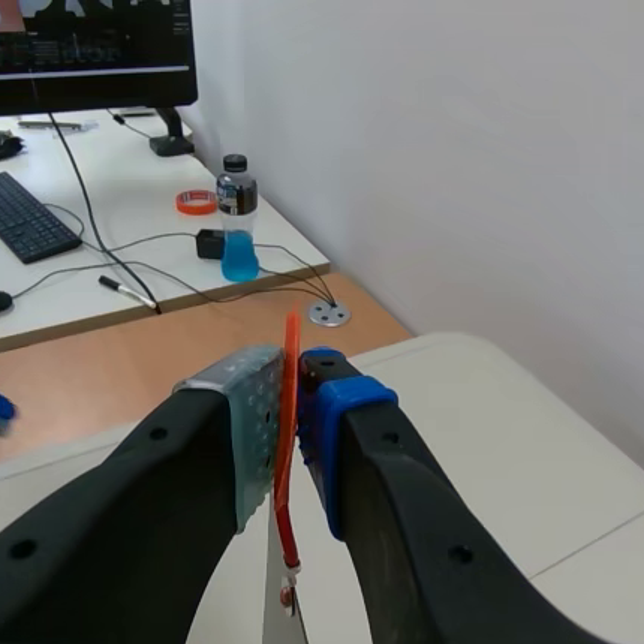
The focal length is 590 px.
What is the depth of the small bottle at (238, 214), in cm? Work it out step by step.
Real size: about 22.1 cm
Edges: (238, 155), (238, 280)
Size in pixels = 280 - 155 = 125 px
Distance = focal length * real size / size in pixels = 590 * 22.1 / 125 = 104.3 cm
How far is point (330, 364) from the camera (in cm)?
11.9
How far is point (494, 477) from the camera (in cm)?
48.7
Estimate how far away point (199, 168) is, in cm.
143.9
